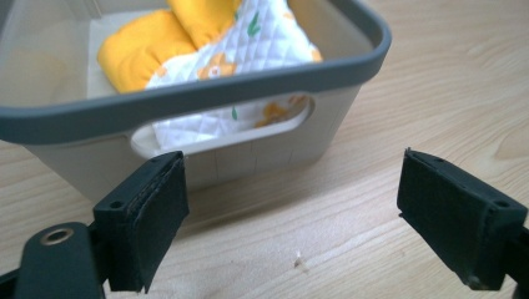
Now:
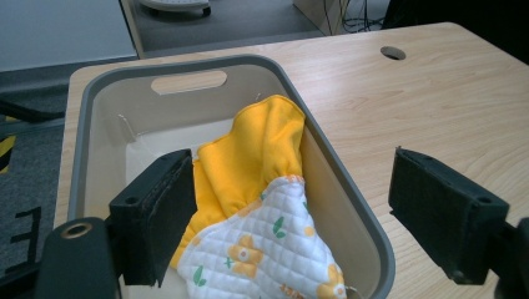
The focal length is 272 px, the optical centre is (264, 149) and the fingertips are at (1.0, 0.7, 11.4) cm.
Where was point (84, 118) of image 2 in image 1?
out of view
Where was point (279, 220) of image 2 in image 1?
[254, 18]
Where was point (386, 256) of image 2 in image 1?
[377, 32]
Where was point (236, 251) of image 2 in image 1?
[206, 71]
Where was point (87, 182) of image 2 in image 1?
out of view
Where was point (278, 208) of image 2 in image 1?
[253, 8]
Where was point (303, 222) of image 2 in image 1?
[281, 7]
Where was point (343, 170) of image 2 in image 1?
out of view
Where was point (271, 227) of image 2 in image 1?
[245, 31]
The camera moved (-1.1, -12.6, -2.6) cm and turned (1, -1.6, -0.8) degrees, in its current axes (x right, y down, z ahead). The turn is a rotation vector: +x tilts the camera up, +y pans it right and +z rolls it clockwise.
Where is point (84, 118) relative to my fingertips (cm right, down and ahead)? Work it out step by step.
In image 1: out of view, so can't triangulate
Depth ≈ 22.3 cm
Right of the camera ≈ -15.0 cm
Down from the camera ≈ -2.6 cm
From the fingertips = (right, down, depth) - fingertips = (-15.0, -2.6, 22.3) - (1.0, 0.7, 11.4) = (-16.0, -3.3, 10.9) cm
Between the fingers? no
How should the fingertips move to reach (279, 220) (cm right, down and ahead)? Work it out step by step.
In image 1: (254, 18)
Lens distortion: small
With the camera's turn undone = (254, 18) rotated by (-1, 1.6, 0.8) degrees = (263, 24)
Shift in y = 24 - 220 = -196 px
Pixels from centre = 24 - 149 = -125 px
Depth = (focal length · move down - pixels from centre · move ahead) / shift = (272 · (-12.6) - (-125) · (-2.6)) / (-196) = (-3427.2 - 325) / (-196) = -3752.2 / (-196) = 19.1 cm
Right of the camera = (x - centre x) · depth / focal length = (279 - 264) · 19.1 / 272 = 1.1 cm
Down from the camera = (y - centre y) · depth / focal length = (220 - 149) · 19.1 / 272 = 5.0 cm
From the fingertips = (right, down, depth) - fingertips = (1.1, 5.0, 19.1) - (1.0, 0.7, 11.4) = (0.1, 4.3, 7.7) cm
Between the fingers? no
